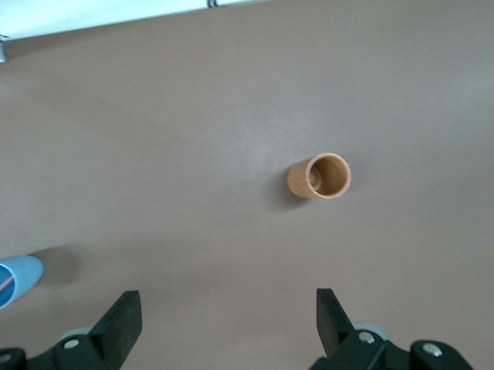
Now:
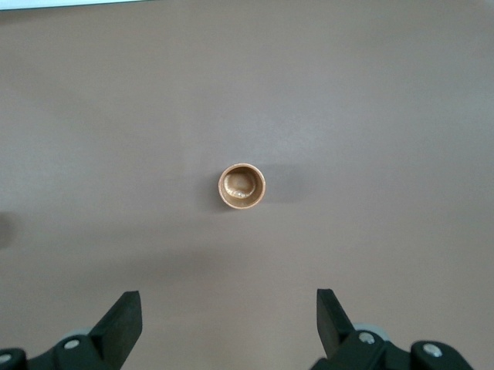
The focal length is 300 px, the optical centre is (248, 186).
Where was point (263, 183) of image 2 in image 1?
[347, 169]
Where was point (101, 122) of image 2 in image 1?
[159, 135]
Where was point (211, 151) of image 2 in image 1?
[273, 150]
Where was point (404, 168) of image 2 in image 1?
[450, 142]
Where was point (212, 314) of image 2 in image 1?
[296, 314]
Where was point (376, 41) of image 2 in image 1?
[407, 28]
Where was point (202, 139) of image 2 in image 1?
[263, 139]
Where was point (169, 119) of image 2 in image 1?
[228, 124]
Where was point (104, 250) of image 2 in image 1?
[179, 268]
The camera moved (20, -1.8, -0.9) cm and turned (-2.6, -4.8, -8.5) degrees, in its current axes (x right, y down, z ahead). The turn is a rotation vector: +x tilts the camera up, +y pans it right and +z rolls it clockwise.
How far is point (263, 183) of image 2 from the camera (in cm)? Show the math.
In image 1: (347, 169)
Lens distortion: small
With the camera's turn undone = (347, 169) rotated by (2.6, 4.8, 8.5) degrees = (378, 172)
Parallax in x = 378 - 263 = 115 px
Pixels from centre = 378 - 248 = 130 px
Depth = (focal length * move right - pixels from centre * move ahead) / parallax = (300 * 20 - 130 * (-0.9)) / 115 = (6000 - (-117)) / 115 = 6117 / 115 = 53.2 cm
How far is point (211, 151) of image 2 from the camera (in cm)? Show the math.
In image 1: (273, 150)
Lens distortion: small
With the camera's turn undone = (273, 150) rotated by (2.6, 4.8, 8.5) degrees = (305, 142)
Parallax in x = 305 - 211 = 94 px
Pixels from centre = 305 - 248 = 57 px
Depth = (focal length * move right - pixels from centre * move ahead) / parallax = (300 * 20 - 57 * (-0.9)) / 94 = (6000 - (-51.3)) / 94 = 6051.3 / 94 = 64.4 cm
